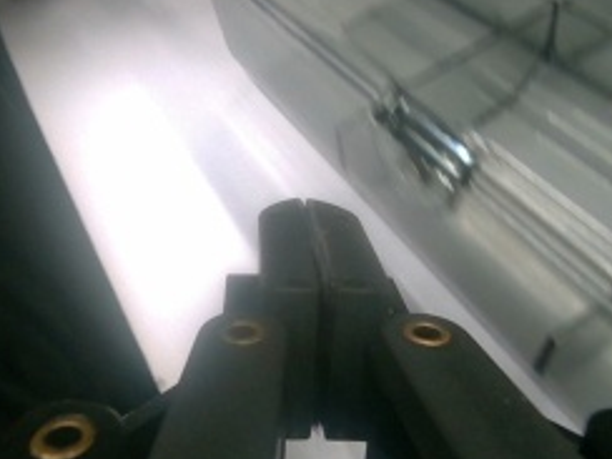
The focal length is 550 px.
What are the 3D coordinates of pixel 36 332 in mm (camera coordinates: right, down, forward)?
(-107, 41, 207)

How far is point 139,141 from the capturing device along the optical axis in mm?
162

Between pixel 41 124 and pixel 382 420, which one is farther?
pixel 41 124

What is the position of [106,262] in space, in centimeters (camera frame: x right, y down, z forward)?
(-5.2, 0.9, 13.9)

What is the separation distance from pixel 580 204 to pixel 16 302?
20.2cm

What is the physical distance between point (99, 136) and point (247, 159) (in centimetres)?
5.2

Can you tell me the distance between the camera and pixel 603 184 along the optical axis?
129 millimetres

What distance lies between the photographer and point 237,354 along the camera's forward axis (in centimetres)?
6.8

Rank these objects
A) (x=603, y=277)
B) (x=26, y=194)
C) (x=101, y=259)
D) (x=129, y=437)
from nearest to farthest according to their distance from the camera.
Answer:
1. (x=129, y=437)
2. (x=603, y=277)
3. (x=101, y=259)
4. (x=26, y=194)

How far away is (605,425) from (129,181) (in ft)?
0.423

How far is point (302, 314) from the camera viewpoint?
0.081 metres

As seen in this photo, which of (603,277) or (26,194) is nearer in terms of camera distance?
(603,277)

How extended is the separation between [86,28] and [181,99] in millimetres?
66

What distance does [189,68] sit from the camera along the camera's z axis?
17.8 cm

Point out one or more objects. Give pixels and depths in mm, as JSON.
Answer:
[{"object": "box", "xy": [558, 106], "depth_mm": 145}]

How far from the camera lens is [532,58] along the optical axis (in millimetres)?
156

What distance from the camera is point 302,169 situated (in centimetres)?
14.7

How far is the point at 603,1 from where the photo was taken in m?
0.166
